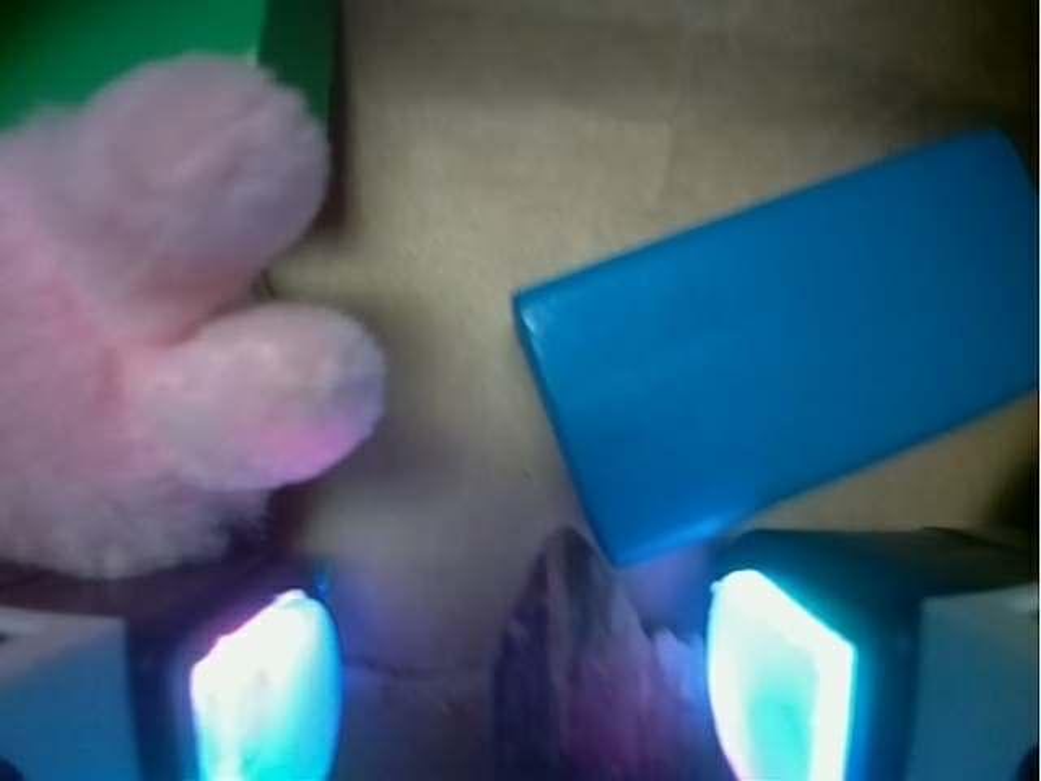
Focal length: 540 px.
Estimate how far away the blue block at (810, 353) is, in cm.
5.4
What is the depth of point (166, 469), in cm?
3.8
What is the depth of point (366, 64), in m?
0.066
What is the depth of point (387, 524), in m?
0.065
